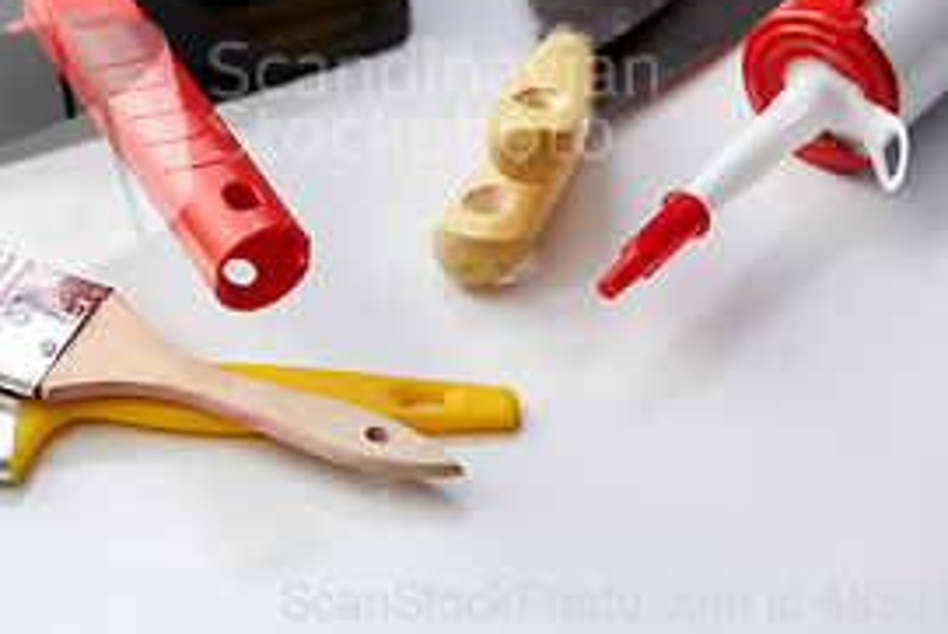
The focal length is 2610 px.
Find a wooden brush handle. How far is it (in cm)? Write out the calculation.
Position in the image: (232, 397)
Opposite edges: (68, 348), (456, 467)
Span in pixels = √((456 − 68)² + (467 − 348)²) = 406 px
True span ≈ 9.9 cm
Distance = focal length × true span / span in pixels = 2610 × 9.9 / 406 = 63.6 cm
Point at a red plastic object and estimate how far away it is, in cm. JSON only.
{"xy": [155, 117], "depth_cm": 64.4}
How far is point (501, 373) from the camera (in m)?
0.67
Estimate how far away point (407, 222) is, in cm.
71.6
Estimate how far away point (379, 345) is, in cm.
67.8
